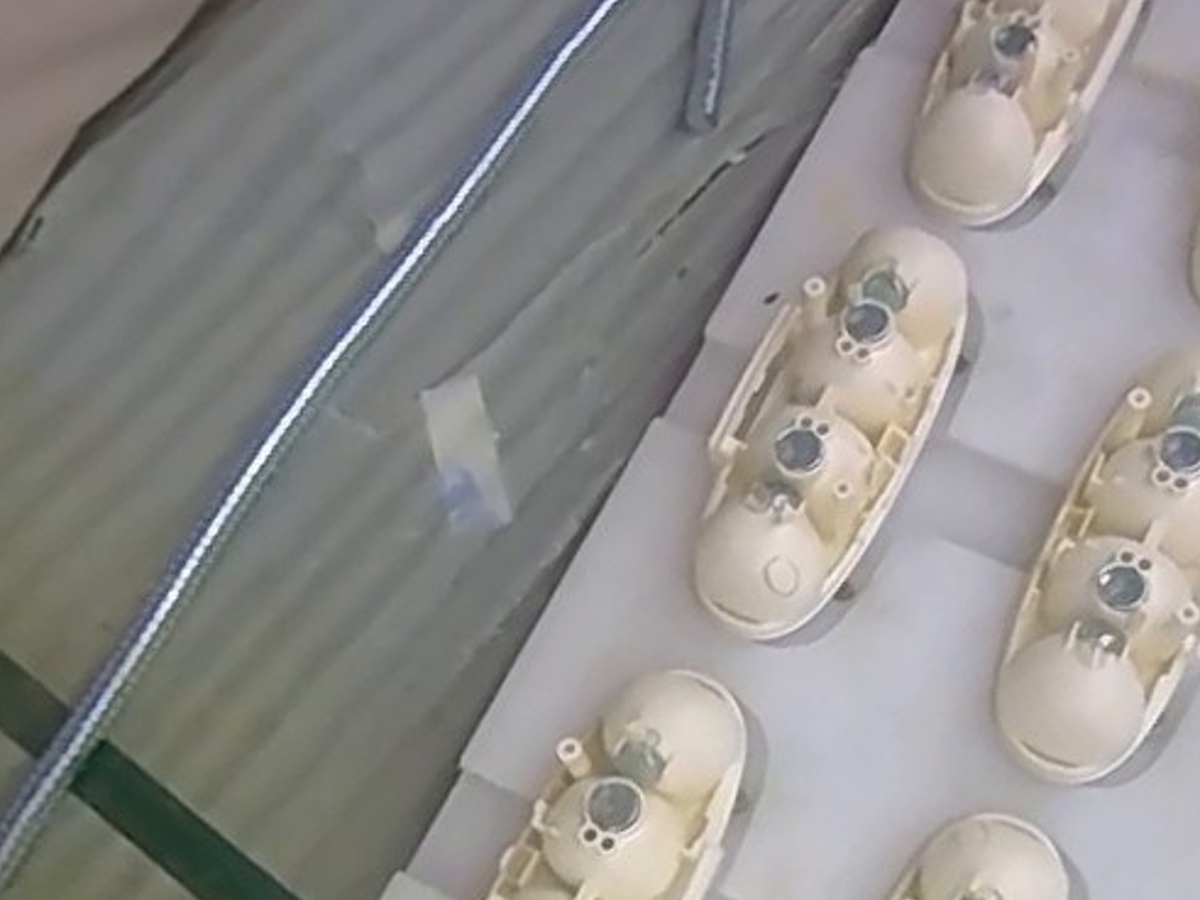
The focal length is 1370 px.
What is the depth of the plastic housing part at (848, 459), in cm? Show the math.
Edges: (927, 233), (719, 623)
Physical size ~ 6.2 cm
Apparent size = sqrt((927 - 719)**2 + (623 - 233)**2) = 442 px
Distance from the camera = focal length * physical size / apparent size = 1370 * 6.2 / 442 = 19.2 cm
